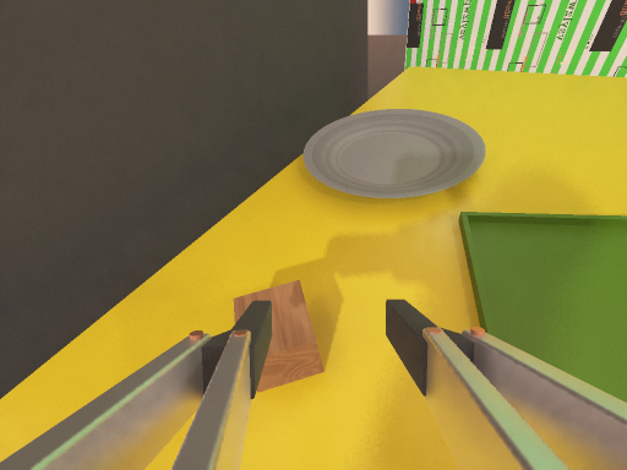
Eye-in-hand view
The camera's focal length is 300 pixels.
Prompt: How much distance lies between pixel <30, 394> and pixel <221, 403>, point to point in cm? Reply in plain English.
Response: In the real scene, pixel <30, 394> and pixel <221, 403> are separated by 26.5 centimetres, point to point.

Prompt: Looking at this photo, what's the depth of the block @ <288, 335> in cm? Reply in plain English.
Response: The distance from the camera to the block @ <288, 335> is 18.1 centimetres.

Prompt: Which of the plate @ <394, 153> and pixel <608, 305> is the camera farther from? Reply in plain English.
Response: In terms of distance to the camera, between the plate @ <394, 153> and pixel <608, 305> the larger belongs to the plate @ <394, 153>.

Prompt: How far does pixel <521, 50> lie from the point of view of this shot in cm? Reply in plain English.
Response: Pixel <521, 50> sits 52.5 centimetres from the camera.

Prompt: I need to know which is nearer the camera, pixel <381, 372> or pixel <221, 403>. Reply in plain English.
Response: Of pixel <381, 372> and pixel <221, 403>, the one in front from the camera's view is pixel <221, 403>.

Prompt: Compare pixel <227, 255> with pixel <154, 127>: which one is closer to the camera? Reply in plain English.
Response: Comparing pixel <227, 255> with pixel <154, 127>, the nearer to the camera is pixel <227, 255>.

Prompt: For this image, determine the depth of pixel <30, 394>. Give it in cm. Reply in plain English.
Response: By my estimate, pixel <30, 394> is 22.6 centimetres from the camera.

